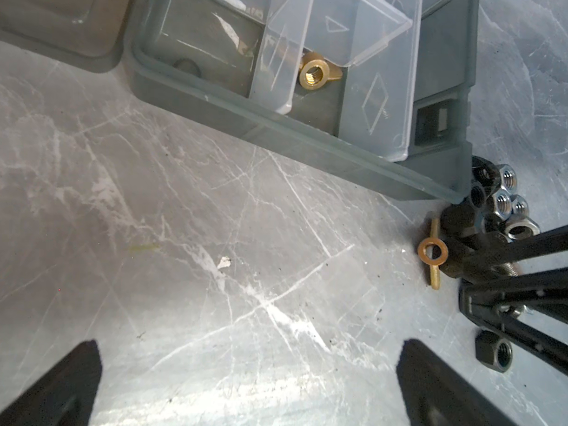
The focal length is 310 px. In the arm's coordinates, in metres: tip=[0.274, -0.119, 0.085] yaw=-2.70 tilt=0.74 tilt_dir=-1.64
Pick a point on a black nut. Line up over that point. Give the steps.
Black nut: at (492, 347)
Where the gripper would land: (189, 308)
Error right in the image: about 0.228 m
Error up in the image: about -0.045 m
Image right, in the arm's axes = (cos(yaw), sin(yaw)) = (cos(-2.70), sin(-2.70)) = (-0.904, -0.427)
Image up, in the arm's axes = (-sin(yaw), cos(yaw)) = (0.427, -0.904)
Move = error right * image right + error up * image up = 0.228 * (-0.904, -0.427) + (-0.045) * (0.427, -0.904) = (-0.225, -0.057) m
New position = tip + move = (0.274, -0.119) + (-0.225, -0.057) = (0.049, -0.176) m
Distance to move = sqrt((-0.225)^2 + (-0.057)^2) = 0.232 m
Lined up before moving (within 0.02 m)? 0.232 >= 0.02, so no
